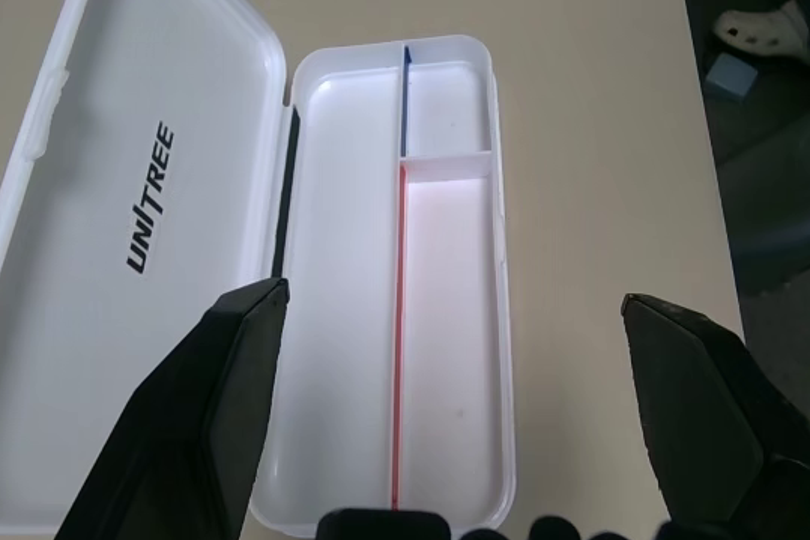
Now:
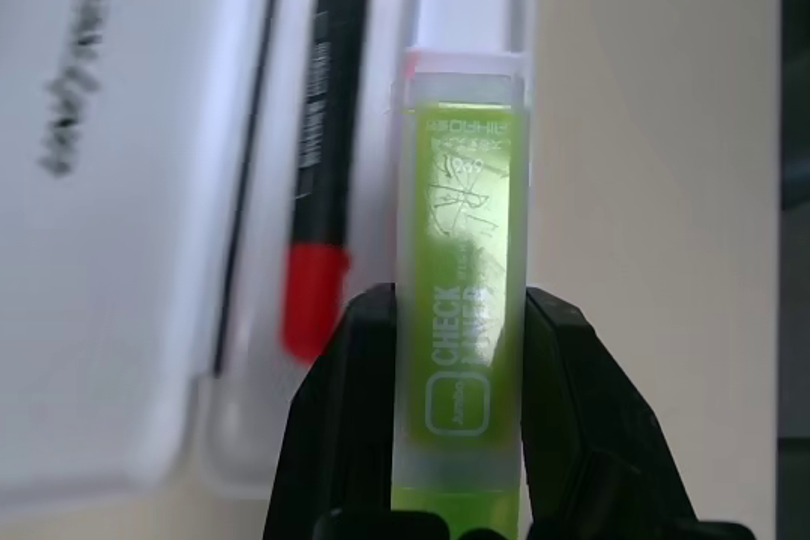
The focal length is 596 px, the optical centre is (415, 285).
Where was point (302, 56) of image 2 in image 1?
[319, 178]
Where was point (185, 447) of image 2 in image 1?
hidden
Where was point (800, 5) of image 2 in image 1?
[796, 98]
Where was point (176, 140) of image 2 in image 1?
[224, 247]
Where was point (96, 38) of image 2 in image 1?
[161, 175]
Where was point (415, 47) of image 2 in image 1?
[407, 157]
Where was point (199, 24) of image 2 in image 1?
[239, 162]
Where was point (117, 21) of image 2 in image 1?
[176, 163]
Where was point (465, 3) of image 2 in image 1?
[444, 122]
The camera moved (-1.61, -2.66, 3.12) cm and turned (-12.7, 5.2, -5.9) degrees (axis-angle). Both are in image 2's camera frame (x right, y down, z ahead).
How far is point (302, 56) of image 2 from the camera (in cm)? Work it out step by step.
Same point in image 1: (319, 178)
Lens distortion: small
Corrected for the turn = (319, 178) rotated by (12.7, -5.2, 5.9) degrees = (273, 17)
Disparity in y = 17 - 56 = -39 px
Pixels from centre = 17 - 285 = -268 px
Depth = (focal length · move down - pixels from centre · move ahead) / disparity = (596 · (-2.66) - (-268) · 3.12) / (-39) = (-1585.36 - (-836.16)) / (-39) = -749.2 / (-39) = 19.2 cm
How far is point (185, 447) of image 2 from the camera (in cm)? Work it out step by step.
Same point in image 1: hidden, so can't triangulate
Depth ≈ 16.3 cm
